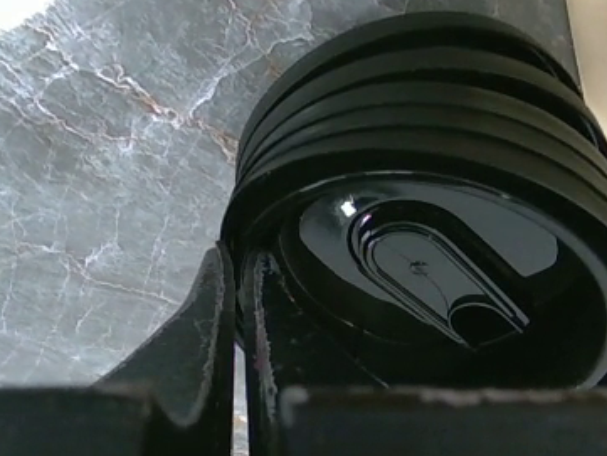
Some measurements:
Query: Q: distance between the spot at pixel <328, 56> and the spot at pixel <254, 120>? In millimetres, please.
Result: 25 millimetres
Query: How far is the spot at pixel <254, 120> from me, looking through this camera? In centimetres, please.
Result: 16.3 centimetres
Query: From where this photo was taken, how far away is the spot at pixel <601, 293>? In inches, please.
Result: 5.7 inches
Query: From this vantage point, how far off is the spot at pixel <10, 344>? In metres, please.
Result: 0.221 metres
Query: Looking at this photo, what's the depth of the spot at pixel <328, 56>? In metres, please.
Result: 0.153 metres
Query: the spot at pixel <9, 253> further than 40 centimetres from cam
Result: Nope
